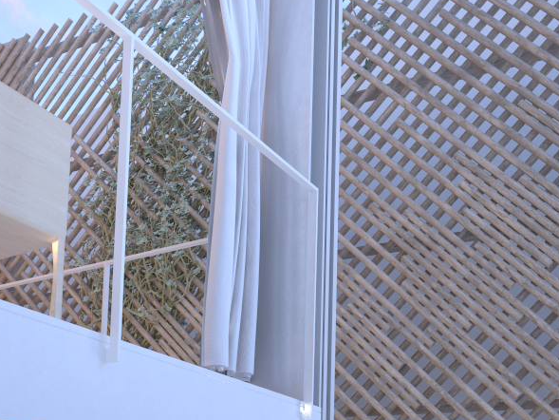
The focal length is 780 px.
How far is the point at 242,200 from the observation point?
1900 mm

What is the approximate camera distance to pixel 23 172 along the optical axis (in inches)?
53.3

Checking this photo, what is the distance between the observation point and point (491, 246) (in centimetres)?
359

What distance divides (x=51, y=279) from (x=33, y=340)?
3.69 meters

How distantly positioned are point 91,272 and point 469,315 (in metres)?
2.03

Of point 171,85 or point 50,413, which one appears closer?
point 50,413

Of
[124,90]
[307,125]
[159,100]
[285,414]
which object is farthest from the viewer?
[159,100]

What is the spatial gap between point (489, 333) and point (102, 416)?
2558 mm

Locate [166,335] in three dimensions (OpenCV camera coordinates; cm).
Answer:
(-59, 63, 409)

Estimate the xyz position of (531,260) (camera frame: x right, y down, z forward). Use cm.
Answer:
(106, 23, 349)

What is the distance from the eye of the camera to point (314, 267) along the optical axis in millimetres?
1847

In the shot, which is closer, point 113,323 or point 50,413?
point 50,413

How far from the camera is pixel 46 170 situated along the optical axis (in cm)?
140

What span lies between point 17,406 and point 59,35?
452cm

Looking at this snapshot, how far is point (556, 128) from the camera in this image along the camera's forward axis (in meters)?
3.67

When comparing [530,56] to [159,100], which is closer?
[530,56]

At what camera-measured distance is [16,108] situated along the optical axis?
1.38 metres

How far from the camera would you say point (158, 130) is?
4.57 m

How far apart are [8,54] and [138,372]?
4.59m

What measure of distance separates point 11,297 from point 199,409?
11.7 ft

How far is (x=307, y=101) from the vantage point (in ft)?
6.67

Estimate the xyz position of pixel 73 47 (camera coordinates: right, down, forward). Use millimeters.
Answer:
(-1248, -928, 5166)

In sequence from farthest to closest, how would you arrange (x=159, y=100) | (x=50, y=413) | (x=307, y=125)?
(x=159, y=100), (x=307, y=125), (x=50, y=413)
